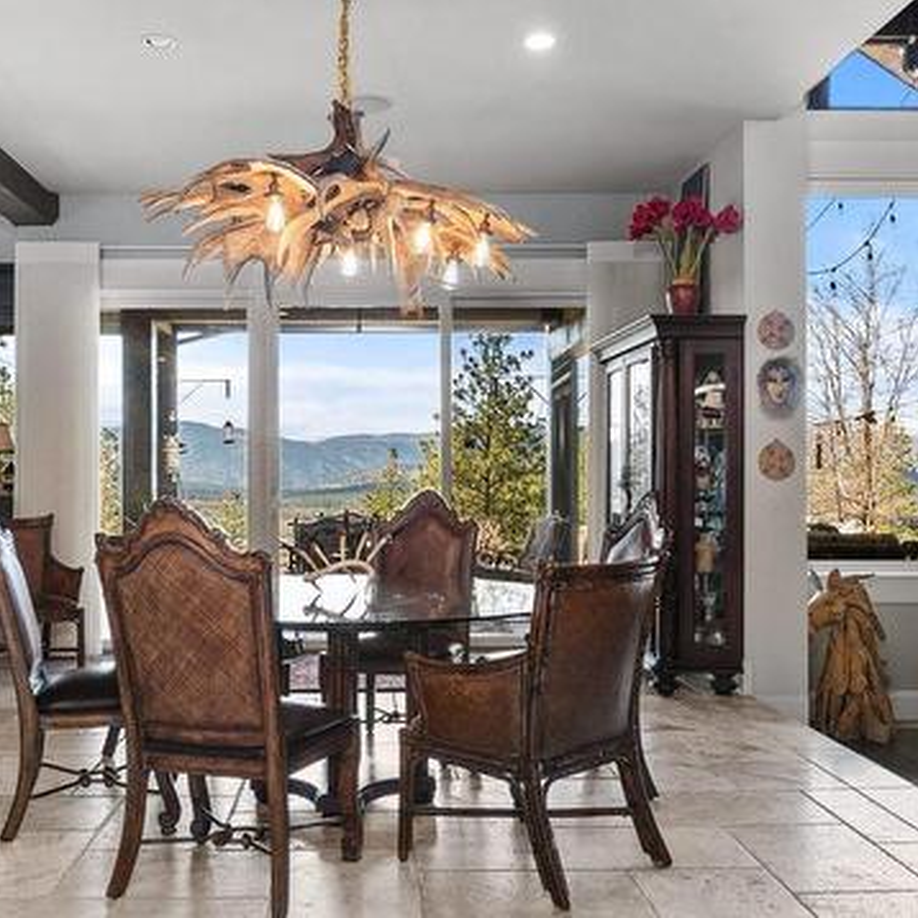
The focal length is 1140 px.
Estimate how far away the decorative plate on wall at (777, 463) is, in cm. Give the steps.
Opposite edges: (777, 439), (777, 481)
Real size ≈ 20.8 cm
Apparent size = 481 - 439 = 42 px
Depth = focal length · real size / apparent size = 1140 · 20.8 / 42 = 564.6 cm
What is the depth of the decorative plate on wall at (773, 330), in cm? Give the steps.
Opposite edges: (775, 310), (775, 350)
Real size ≈ 19.8 cm
Apparent size = 350 - 310 = 40 px
Depth = focal length · real size / apparent size = 1140 · 19.8 / 40 = 564.3 cm
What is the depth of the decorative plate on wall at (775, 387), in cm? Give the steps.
Opposite edges: (778, 356), (778, 418)
Real size ≈ 30.7 cm
Apparent size = 418 - 356 = 62 px
Depth = focal length · real size / apparent size = 1140 · 30.7 / 62 = 564.5 cm
